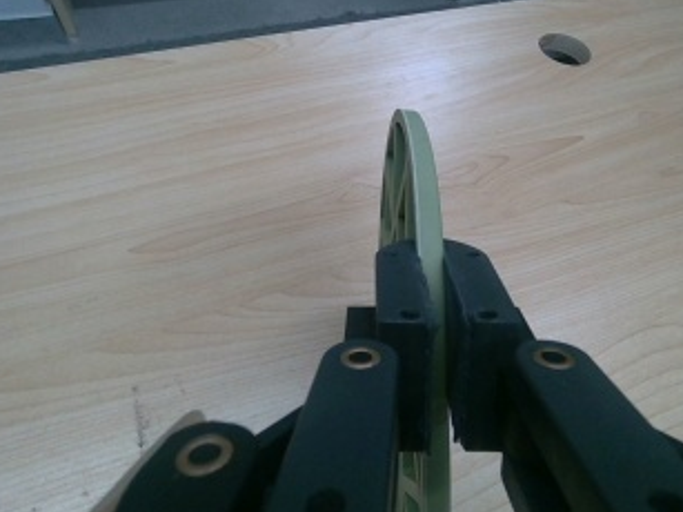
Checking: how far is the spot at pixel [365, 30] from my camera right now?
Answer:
The camera sees the spot at pixel [365, 30] at a depth of 41.9 centimetres.
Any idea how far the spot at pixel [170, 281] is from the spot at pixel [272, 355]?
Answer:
The distance of the spot at pixel [170, 281] from the spot at pixel [272, 355] is about 7.2 centimetres.
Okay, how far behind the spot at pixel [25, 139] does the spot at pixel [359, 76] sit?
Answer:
The spot at pixel [359, 76] is farther from the camera than the spot at pixel [25, 139] by 5.8 centimetres.
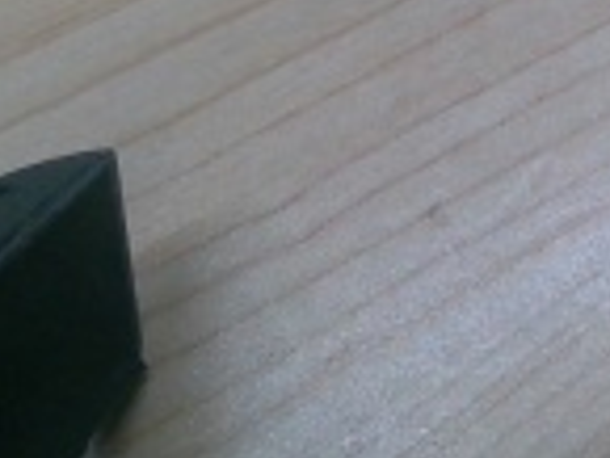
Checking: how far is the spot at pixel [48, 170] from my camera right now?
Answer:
The camera sees the spot at pixel [48, 170] at a depth of 8.3 centimetres.
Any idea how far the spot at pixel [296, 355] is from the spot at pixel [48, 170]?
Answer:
The distance of the spot at pixel [296, 355] from the spot at pixel [48, 170] is about 3.2 centimetres.
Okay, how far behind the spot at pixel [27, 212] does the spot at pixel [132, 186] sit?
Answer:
The spot at pixel [132, 186] is farther from the camera than the spot at pixel [27, 212] by 3.3 centimetres.
